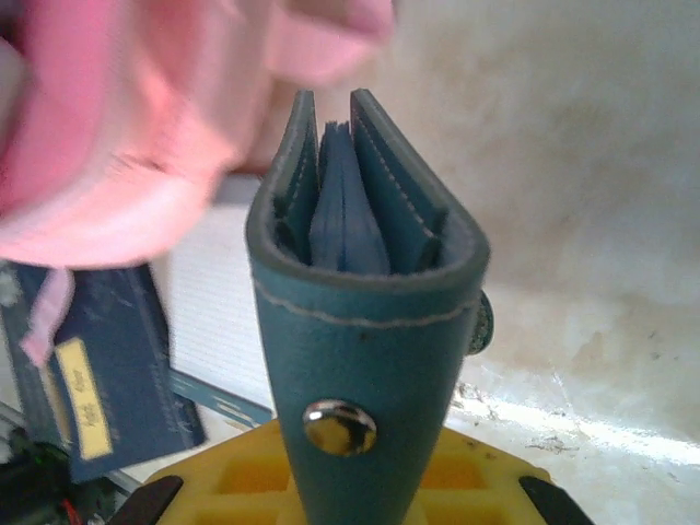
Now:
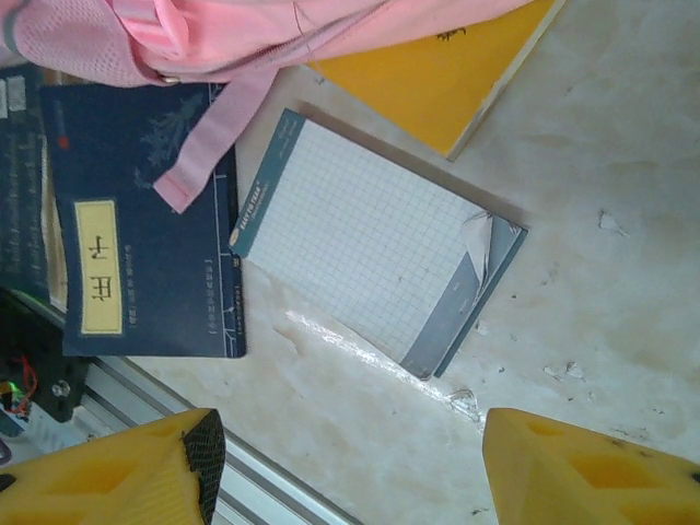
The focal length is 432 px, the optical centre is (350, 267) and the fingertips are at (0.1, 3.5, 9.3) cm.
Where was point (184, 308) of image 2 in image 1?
[147, 415]
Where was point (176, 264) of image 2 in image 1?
[133, 378]
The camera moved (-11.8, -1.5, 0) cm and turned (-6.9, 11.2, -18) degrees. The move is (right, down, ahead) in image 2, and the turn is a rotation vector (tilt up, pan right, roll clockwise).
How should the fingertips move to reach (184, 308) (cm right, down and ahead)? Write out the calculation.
In image 1: (147, 415)
Lens distortion: small
Without the rotation = (147, 415) rotated by (6.9, -11.2, 18) degrees = (7, 285)
Parallax in x = 7 − 184 = -177 px
Pixels from centre = 7 − 350 = -343 px
Depth = (focal length × move right − pixels from centre × move ahead) ÷ parallax = (432 × (-11.8) − (-343) × 0) ÷ (-177) = (-5097.6 − 0) ÷ (-177) = -5097.6 ÷ (-177) = 28.8 cm
Right of the camera = (x − centre x) × depth ÷ focal length = (184 − 350) × 28.8 ÷ 432 = -11.1 cm
Down from the camera = (y − centre y) × depth ÷ focal length = (308 − 267) × 28.8 ÷ 432 = 2.7 cm
From the fingertips = (right, down, depth) − fingertips = (-11.1, 2.7, 28.8) − (0.1, 3.5, 9.3) = (-11.2, -0.8, 19.5) cm
Between the fingers? no
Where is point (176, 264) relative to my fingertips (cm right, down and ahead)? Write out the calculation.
In image 1: (133, 378)
Lens distortion: small
Without the rotation = (133, 378) rotated by (6.9, -11.2, 18) degrees = (0, 241)
Parallax in x = 0 − 176 = -176 px
Pixels from centre = 0 − 350 = -350 px
Depth = (focal length × move right − pixels from centre × move ahead) ÷ parallax = (432 × (-11.8) − (-350) × 0) ÷ (-176) = (-5097.6 − 0) ÷ (-176) = -5097.6 ÷ (-176) = 29.0 cm
Right of the camera = (x − centre x) × depth ÷ focal length = (176 − 350) × 29.0 ÷ 432 = -11.7 cm
Down from the camera = (y − centre y) × depth ÷ focal length = (264 − 267) × 29.0 ÷ 432 = -0.2 cm
From the fingertips = (right, down, depth) − fingertips = (-11.7, -0.2, 29.0) − (0.1, 3.5, 9.3) = (-11.8, -3.7, 19.7) cm
Between the fingers? no
